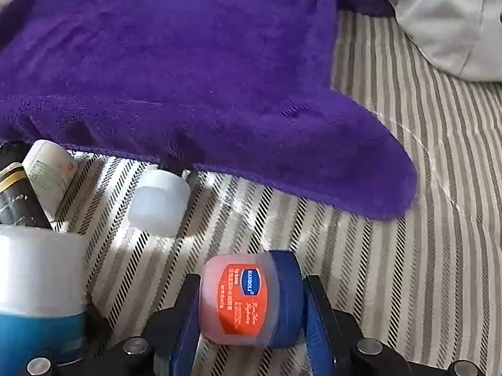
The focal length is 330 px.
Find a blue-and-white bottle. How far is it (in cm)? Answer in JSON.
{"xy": [34, 297], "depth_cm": 6.7}
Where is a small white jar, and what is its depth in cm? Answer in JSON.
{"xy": [159, 201], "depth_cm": 12.5}
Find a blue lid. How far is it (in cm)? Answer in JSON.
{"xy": [287, 300], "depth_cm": 10.3}
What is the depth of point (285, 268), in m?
0.110
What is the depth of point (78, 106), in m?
0.131
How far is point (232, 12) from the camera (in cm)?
22.7
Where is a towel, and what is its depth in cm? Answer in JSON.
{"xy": [162, 74], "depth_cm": 18.9}
